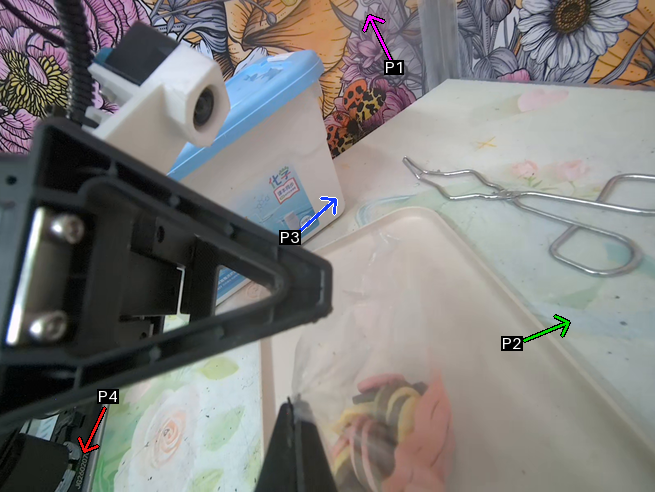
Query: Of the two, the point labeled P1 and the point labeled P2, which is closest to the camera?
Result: I'd say the point labeled P2.
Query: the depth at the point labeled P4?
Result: Around 0.277 m.
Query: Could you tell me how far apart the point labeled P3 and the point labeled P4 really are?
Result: Around 0.412 m.
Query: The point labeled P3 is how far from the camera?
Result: It's 0.372 m away.
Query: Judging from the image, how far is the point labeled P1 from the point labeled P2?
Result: Just about 0.516 m.
